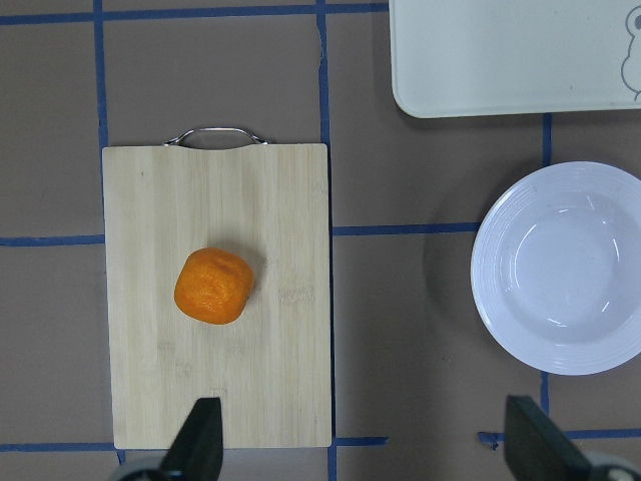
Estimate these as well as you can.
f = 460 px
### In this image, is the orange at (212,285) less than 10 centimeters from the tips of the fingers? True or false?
false

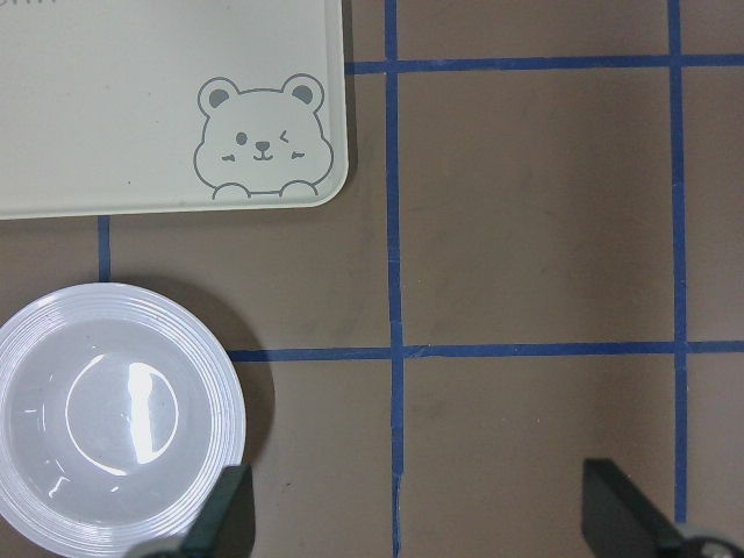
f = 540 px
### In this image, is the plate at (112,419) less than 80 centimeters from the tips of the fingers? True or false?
true

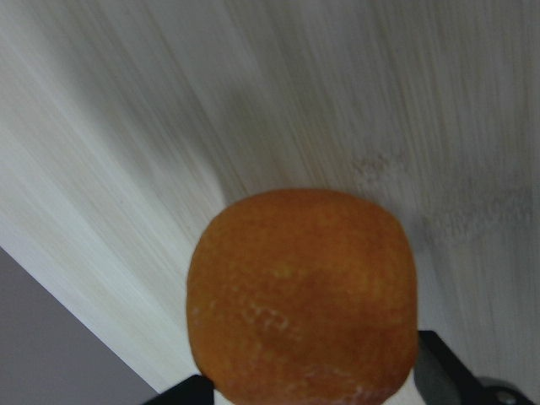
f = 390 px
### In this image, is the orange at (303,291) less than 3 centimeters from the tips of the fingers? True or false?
false

